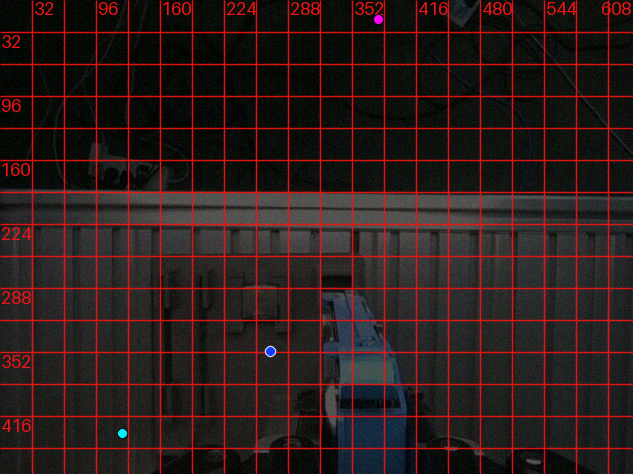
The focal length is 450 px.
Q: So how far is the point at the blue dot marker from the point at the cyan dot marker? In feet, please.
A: 0.6 feet
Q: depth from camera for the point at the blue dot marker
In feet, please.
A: 1.4 feet
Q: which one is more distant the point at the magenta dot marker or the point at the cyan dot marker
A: the point at the magenta dot marker
